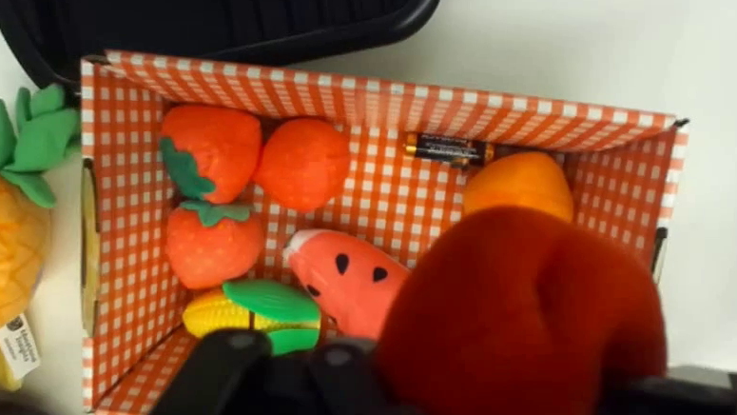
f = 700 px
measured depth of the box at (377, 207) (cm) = 39.7
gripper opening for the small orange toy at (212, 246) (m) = 0.051
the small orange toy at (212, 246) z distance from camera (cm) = 37.0
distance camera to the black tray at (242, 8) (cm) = 39.9
